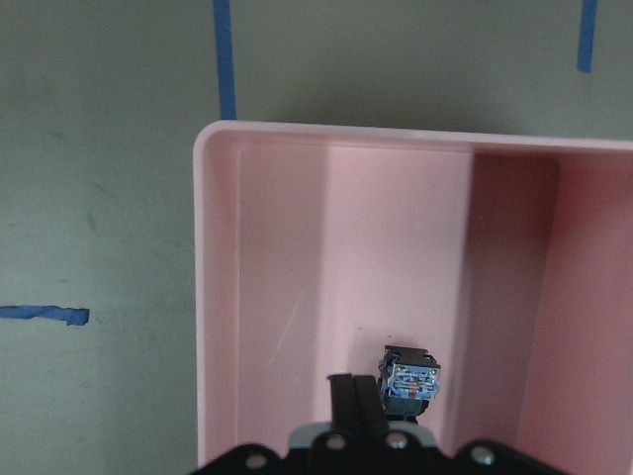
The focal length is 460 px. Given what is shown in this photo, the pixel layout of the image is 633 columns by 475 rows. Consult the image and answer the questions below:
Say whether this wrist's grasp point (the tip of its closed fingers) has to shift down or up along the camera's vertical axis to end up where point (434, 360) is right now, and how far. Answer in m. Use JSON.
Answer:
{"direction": "down", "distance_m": 0.026}

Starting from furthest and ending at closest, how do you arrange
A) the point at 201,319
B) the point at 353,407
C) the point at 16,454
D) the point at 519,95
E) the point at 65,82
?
1. the point at 16,454
2. the point at 519,95
3. the point at 65,82
4. the point at 201,319
5. the point at 353,407

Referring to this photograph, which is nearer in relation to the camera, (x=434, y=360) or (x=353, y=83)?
(x=353, y=83)

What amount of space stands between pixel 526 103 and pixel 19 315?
0.369 meters

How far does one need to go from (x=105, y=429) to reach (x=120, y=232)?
0.149m

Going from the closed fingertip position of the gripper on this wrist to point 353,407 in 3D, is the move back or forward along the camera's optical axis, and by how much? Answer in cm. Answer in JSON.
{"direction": "back", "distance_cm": 2.6}

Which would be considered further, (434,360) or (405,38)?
(434,360)

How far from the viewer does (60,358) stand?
31.9cm

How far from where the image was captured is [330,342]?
327 mm

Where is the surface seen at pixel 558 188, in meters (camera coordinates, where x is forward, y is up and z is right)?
(0.315, 0.035, 0.165)

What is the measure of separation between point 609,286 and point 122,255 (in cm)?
30.5

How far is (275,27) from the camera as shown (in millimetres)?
282

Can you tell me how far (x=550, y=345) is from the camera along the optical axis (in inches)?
12.67

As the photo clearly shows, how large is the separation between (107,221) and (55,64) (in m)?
0.099

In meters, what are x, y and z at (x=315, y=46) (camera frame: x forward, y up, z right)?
(0.286, 0.121, -0.002)

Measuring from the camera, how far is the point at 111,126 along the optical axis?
0.946ft

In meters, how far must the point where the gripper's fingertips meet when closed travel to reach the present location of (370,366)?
0.179

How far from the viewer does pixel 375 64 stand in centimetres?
29.1

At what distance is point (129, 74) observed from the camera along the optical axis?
0.282 metres

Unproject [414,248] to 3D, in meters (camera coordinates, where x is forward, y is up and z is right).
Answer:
(0.317, -0.007, 0.067)

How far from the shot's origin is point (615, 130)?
1.021 ft

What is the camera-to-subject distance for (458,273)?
32.3 cm

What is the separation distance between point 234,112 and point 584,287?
24.8 centimetres

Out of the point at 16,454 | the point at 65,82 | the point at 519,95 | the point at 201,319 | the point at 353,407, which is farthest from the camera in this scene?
the point at 16,454

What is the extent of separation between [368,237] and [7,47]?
0.252 m

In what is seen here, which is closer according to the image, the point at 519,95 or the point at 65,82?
the point at 65,82

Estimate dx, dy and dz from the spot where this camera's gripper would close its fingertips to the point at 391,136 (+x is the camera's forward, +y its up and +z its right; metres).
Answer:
(0.041, 0.103, 0.020)
